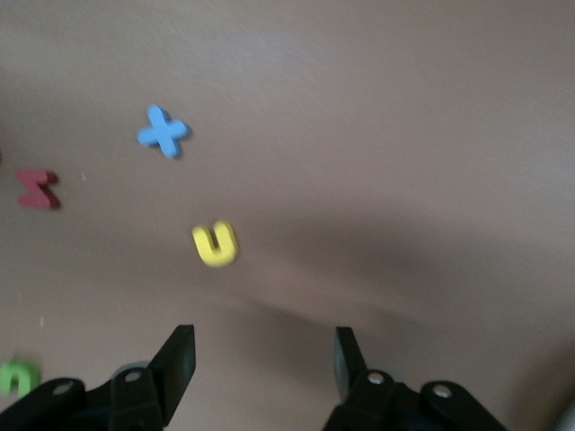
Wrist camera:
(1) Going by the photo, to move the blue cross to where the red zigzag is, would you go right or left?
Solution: left
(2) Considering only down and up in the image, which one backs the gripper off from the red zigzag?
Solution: down
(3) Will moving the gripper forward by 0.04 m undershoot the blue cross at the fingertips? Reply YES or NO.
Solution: YES
